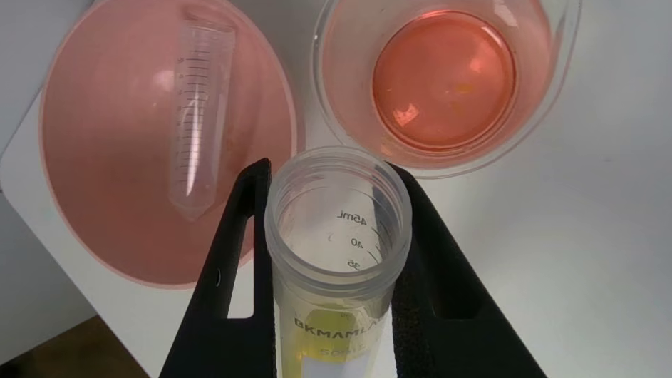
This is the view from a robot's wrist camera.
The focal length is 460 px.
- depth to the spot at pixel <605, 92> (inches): 9.4
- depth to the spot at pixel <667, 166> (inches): 9.3
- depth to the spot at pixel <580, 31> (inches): 9.4
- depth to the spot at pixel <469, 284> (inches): 3.4
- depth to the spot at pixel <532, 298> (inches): 10.2
